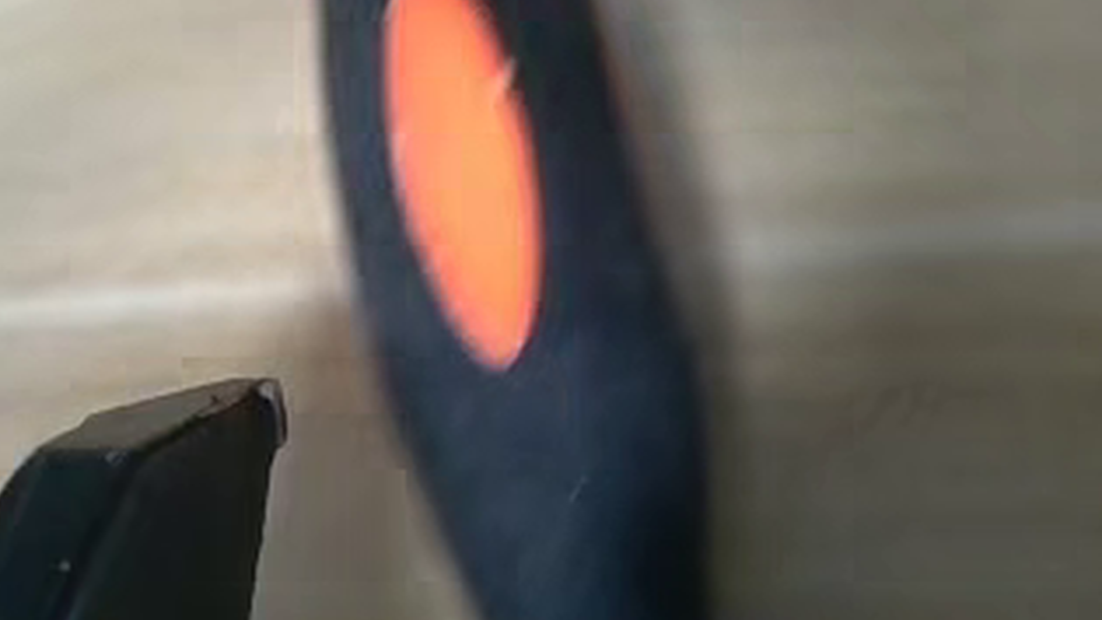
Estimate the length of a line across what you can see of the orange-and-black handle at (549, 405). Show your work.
Real size ≈ 2.2 cm
Edge pixels: (405, 446), (695, 365)
Size in pixels = √((695 − 405)² + (446 − 365)²) = 301 px
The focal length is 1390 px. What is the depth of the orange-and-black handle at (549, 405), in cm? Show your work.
Depth = focal length × real size / size in pixels = 1390 × 2.2 / 301 = 10.2 cm
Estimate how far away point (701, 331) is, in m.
0.113
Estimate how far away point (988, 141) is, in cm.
11.6
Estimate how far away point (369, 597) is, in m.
0.108
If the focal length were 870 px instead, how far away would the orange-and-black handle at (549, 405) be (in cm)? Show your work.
Depth = focal length × real size / size in pixels = 870 × 2.2 / 301 = 6.4 cm
